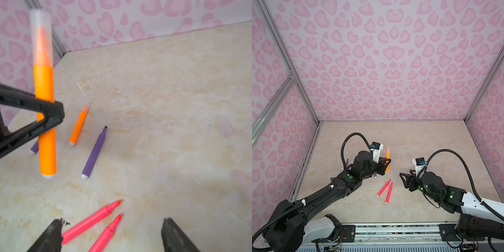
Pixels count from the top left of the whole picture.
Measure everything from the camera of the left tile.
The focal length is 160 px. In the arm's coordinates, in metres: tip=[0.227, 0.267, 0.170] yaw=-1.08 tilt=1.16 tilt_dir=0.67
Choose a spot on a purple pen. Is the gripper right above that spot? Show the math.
Purple pen: at (96, 151)
Going straight down, the gripper lands at: (155, 249)
Offset right in the picture ≈ -0.092 m
Offset up in the picture ≈ 0.166 m
Picture right, in the arm's axes = (cos(yaw), sin(yaw)) = (cos(-1.08), sin(-1.08)) = (0.471, -0.882)
Picture up, in the arm's axes = (-sin(yaw), cos(yaw)) = (0.882, 0.471)
Move = offset right × picture right + offset up × picture up = -0.092 × (0.471, -0.882) + 0.166 × (0.882, 0.471) = (0.103, 0.159) m
New position = tip + move = (0.227, 0.267) + (0.103, 0.159) = (0.330, 0.426) m
Distance to move = √(0.103² + 0.159²) = 0.189 m
Lined up (within 0.02 m)? 0.189 ≥ 0.02, so no
